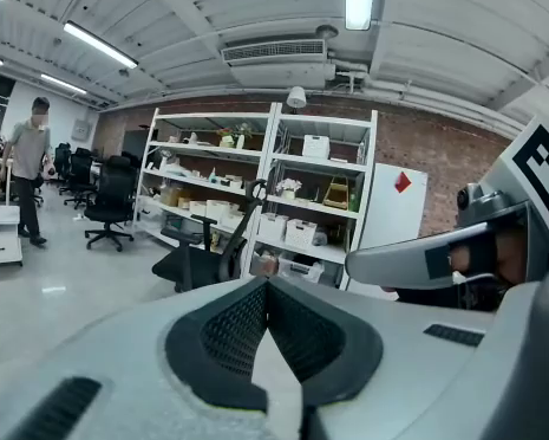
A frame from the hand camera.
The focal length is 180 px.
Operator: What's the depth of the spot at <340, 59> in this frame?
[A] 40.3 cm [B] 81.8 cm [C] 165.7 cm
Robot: [C]
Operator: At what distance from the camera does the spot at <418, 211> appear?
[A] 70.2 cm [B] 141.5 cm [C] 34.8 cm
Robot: [B]
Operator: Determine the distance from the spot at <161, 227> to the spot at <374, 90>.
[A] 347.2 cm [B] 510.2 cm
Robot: [A]
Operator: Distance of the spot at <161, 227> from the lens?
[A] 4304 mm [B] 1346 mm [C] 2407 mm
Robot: [C]
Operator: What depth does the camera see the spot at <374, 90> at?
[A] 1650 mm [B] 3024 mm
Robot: [A]
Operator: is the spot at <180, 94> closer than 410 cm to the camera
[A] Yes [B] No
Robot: [A]
